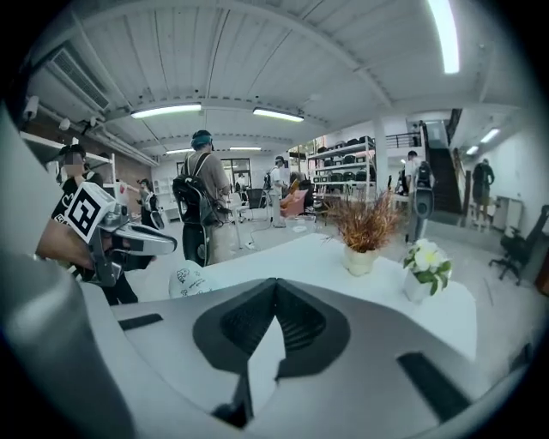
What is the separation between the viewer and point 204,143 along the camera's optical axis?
101.2cm

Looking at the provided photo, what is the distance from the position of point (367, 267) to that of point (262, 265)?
349mm

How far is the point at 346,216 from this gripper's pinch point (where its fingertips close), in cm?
28.6

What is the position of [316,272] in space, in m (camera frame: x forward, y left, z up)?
(0.391, -0.126, -0.175)

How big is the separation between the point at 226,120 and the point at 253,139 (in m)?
1.487

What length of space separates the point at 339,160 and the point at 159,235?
3.767 metres

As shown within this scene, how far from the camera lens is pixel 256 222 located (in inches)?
146.10

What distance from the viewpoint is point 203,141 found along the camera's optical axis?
1.002 m

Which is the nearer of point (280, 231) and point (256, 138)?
point (280, 231)

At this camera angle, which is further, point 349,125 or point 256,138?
point 256,138

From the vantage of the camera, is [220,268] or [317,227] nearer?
[220,268]

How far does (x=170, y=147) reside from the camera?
337.9 cm

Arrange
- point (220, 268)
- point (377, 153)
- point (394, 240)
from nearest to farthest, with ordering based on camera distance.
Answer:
point (220, 268) → point (394, 240) → point (377, 153)

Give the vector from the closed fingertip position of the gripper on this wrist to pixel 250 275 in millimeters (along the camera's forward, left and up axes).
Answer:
(292, 77, -135)

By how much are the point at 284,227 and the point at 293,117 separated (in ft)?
8.229

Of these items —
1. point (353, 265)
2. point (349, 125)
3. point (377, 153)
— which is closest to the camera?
point (353, 265)

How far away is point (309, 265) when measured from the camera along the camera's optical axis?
0.432 meters

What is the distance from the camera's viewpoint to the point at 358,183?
2562 mm

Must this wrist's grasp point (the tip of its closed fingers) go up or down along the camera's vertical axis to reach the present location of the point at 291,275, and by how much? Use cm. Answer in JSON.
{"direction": "down", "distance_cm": 12.9}

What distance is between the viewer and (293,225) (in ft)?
8.622

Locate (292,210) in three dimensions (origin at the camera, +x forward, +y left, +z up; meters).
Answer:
(3.055, -0.361, 0.171)

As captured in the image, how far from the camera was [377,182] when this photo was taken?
2511 mm

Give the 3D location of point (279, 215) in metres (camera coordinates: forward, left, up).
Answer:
(3.058, -0.057, 0.050)

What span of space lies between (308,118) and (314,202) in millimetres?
2334

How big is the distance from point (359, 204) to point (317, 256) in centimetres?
26.2

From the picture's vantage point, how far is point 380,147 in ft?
7.457

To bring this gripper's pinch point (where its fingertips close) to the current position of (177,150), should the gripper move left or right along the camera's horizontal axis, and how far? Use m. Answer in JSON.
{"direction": "left", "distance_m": 3.244}
